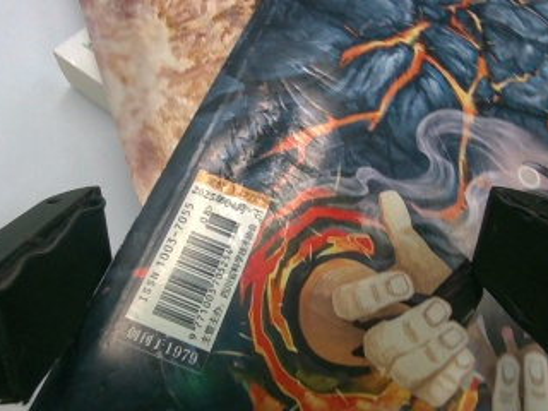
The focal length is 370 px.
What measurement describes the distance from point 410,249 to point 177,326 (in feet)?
0.183

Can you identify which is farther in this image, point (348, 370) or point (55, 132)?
point (55, 132)

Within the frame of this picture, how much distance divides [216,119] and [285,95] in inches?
0.78

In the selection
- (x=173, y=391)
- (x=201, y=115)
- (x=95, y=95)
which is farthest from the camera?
(x=95, y=95)

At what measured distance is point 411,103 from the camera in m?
0.103

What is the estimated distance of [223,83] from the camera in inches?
3.89

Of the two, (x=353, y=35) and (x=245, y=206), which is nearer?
(x=245, y=206)

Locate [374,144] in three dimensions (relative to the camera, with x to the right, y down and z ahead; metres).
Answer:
(0.026, -0.016, 0.097)

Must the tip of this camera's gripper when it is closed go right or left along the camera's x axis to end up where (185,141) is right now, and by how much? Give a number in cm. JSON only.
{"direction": "left", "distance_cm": 2.9}

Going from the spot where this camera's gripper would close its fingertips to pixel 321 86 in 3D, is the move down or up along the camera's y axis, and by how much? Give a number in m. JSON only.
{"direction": "up", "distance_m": 0.040}

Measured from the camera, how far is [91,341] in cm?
7.4

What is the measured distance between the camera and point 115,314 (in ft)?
0.251

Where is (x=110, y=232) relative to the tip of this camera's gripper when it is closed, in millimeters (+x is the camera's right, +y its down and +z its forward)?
(-61, 1, 5)

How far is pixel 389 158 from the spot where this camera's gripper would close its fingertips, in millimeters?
34

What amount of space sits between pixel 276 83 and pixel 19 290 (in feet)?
0.247

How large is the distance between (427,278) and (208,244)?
51mm

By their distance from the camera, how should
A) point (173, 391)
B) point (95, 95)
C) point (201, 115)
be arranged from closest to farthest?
point (173, 391) < point (201, 115) < point (95, 95)

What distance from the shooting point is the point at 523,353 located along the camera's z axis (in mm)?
83

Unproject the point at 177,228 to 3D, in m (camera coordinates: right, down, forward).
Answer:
(-0.022, 0.005, 0.083)

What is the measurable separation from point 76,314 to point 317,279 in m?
0.050

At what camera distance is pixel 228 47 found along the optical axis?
0.124 metres

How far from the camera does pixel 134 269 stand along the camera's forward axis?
0.080 m

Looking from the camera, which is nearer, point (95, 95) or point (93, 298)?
point (93, 298)

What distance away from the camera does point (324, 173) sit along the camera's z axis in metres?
0.093

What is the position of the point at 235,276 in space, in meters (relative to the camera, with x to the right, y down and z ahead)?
(-0.008, 0.016, 0.082)

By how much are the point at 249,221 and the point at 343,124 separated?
37 millimetres

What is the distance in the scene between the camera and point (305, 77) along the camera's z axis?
0.335ft
